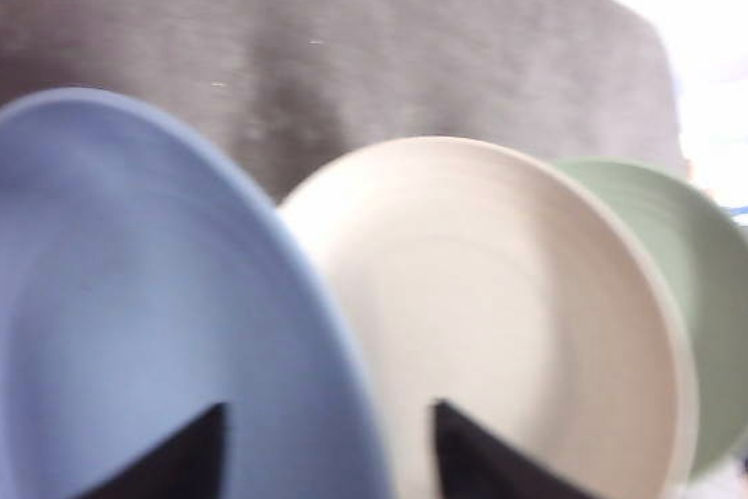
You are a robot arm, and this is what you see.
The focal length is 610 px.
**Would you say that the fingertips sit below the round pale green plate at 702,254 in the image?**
yes

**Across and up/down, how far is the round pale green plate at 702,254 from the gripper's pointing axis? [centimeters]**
right 19.8 cm, down 2.3 cm

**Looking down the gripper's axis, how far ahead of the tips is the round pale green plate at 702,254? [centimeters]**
approximately 21.2 cm

